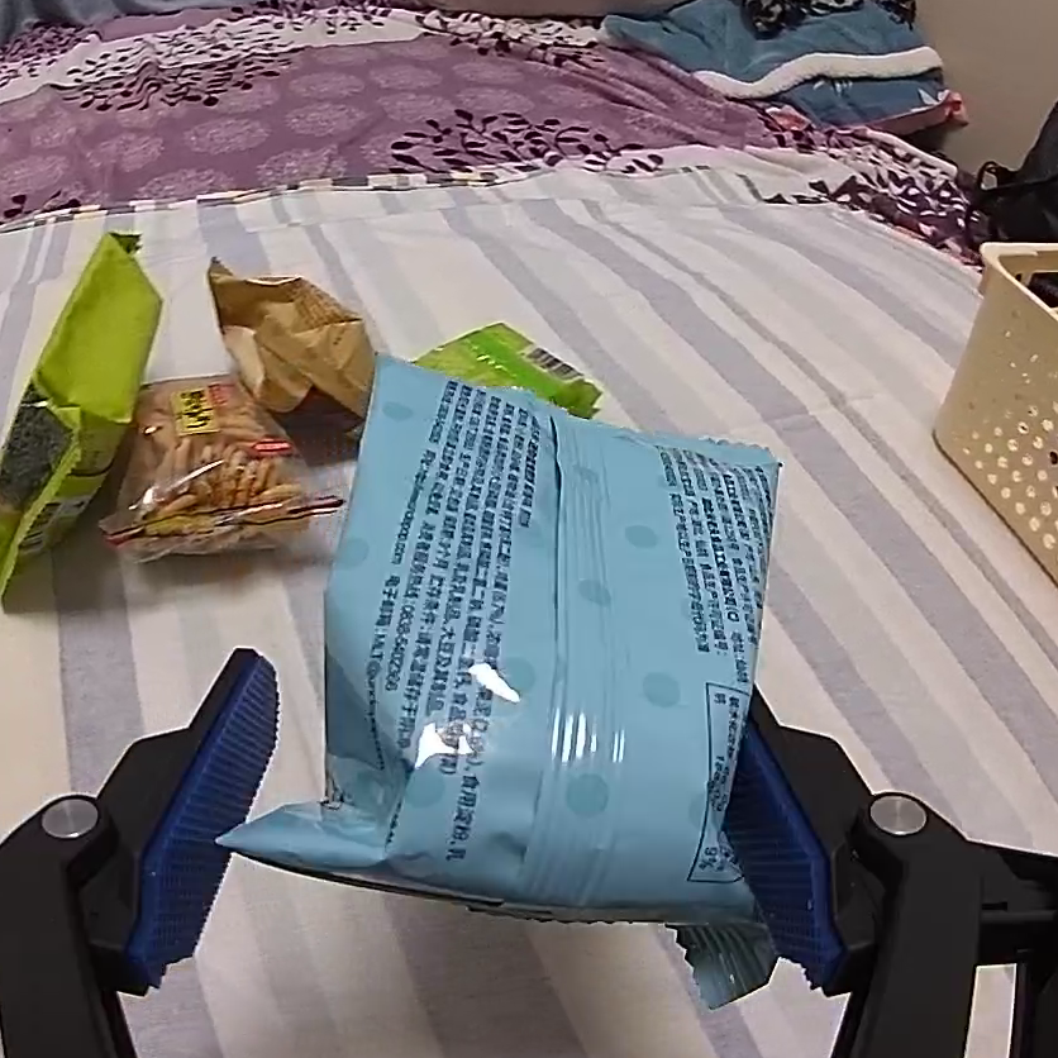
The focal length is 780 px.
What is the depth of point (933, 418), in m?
0.366
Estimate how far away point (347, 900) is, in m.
0.186
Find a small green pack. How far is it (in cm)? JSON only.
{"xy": [513, 366], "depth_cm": 32.8}
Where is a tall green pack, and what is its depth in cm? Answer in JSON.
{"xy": [70, 423], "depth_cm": 21.5}
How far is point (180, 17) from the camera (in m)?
1.137
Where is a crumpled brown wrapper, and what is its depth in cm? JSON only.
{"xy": [291, 341], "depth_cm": 27.9}
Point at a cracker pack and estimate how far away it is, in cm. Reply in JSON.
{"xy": [215, 486], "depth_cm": 24.9}
